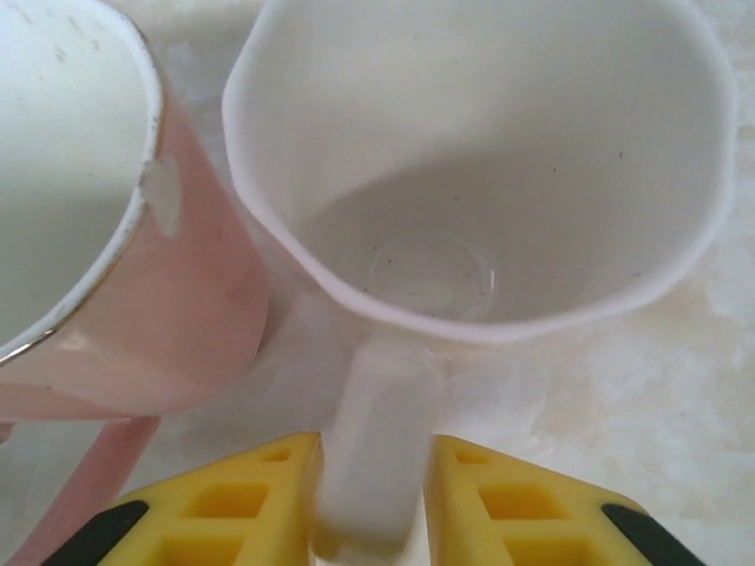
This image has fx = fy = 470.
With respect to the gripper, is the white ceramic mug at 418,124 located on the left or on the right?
right
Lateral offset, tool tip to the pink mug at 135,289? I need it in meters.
left: 0.039
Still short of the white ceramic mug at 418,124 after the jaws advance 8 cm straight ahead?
No.
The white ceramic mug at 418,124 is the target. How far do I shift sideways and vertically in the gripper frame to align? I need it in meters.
right: 0.011; up: 0.058
